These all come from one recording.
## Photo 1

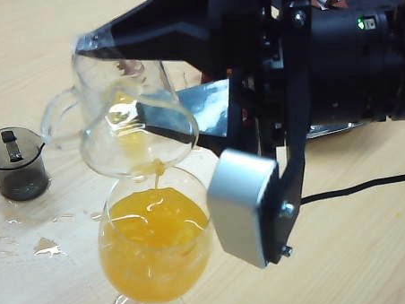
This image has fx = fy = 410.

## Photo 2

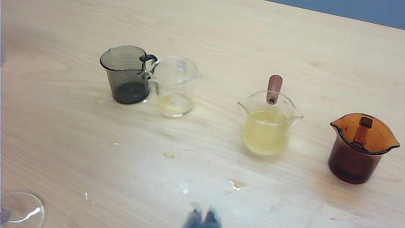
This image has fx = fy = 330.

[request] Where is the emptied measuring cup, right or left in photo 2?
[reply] Right
